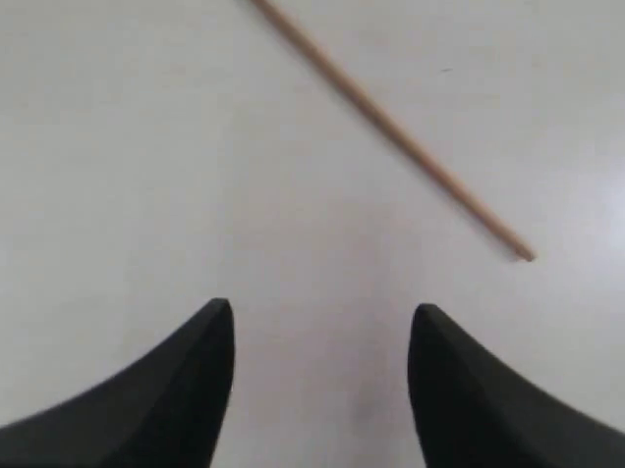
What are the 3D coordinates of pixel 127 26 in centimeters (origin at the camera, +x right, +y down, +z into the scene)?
(-8.7, -9.8, 22.6)

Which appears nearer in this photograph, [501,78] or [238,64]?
[238,64]

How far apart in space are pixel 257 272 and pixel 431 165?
11.9 cm

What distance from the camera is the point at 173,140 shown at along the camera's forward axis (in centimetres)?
23.1

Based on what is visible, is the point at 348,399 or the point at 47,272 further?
the point at 348,399

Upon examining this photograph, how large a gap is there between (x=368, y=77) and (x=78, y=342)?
0.646ft

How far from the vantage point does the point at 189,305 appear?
0.755 ft

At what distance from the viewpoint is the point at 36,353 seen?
20.8 centimetres

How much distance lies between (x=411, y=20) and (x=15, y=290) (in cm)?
24.6

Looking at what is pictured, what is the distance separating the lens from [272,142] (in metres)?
0.248

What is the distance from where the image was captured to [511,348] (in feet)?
0.957

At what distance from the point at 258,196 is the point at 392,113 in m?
0.092

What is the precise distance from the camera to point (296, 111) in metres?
0.253

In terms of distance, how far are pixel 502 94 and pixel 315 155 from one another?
0.430ft

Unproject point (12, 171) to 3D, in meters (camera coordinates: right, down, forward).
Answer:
(-0.128, -0.027, 0.207)

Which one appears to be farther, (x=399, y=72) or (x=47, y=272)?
(x=399, y=72)

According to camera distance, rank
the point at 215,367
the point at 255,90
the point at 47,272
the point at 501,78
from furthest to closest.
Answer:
1. the point at 501,78
2. the point at 255,90
3. the point at 47,272
4. the point at 215,367

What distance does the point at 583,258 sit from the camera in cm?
31.4

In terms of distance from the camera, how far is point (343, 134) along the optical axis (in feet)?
0.858

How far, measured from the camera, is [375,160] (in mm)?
267

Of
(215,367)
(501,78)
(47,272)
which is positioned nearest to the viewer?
(215,367)

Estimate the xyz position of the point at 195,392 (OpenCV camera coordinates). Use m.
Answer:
(-0.020, 0.027, 0.084)

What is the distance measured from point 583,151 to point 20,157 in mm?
323
